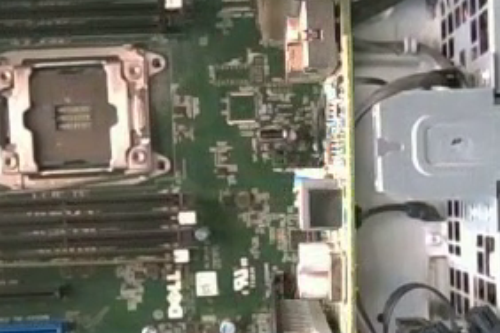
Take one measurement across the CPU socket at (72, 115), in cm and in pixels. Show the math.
Physical size ≈ 7.4 cm
Endpoints: (71, 48), (75, 184)
Apparent size = sqrt((75 - 71)^2 + (184 - 48)^2) = 136 px
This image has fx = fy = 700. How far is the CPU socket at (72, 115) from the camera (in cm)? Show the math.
Distance = focal length * physical size / apparent size = 700 * 7.4 / 136 = 38.1 cm
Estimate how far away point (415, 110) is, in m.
0.307
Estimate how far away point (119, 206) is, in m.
0.381
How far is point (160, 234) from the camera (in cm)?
38.1
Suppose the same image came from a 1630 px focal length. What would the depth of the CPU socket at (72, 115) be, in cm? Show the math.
Distance = focal length * physical size / apparent size = 1630 * 7.4 / 136 = 88.7 cm
